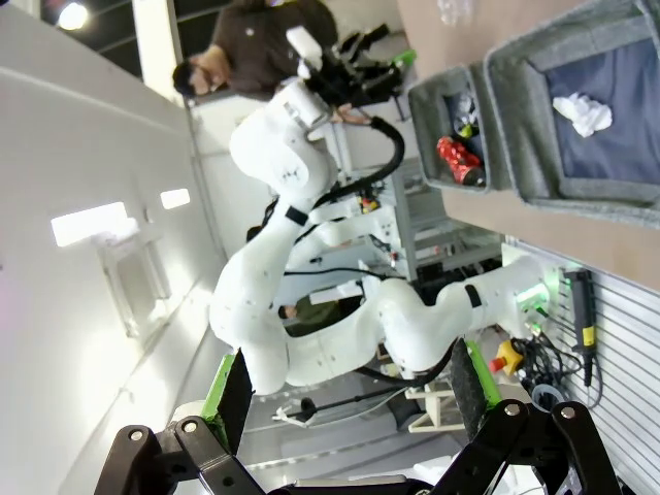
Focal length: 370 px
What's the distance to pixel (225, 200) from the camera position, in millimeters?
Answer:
About 5578 millimeters from the camera.
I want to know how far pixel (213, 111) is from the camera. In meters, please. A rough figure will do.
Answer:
The depth is 5.28 meters.
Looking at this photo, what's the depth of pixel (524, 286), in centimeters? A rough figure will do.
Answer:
78 centimeters from the camera.
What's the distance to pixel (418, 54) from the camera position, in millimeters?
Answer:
Estimated at 815 millimeters.
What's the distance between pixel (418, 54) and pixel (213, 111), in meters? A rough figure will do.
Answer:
Estimated: 5.16 meters.
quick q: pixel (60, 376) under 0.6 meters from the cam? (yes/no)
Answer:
No
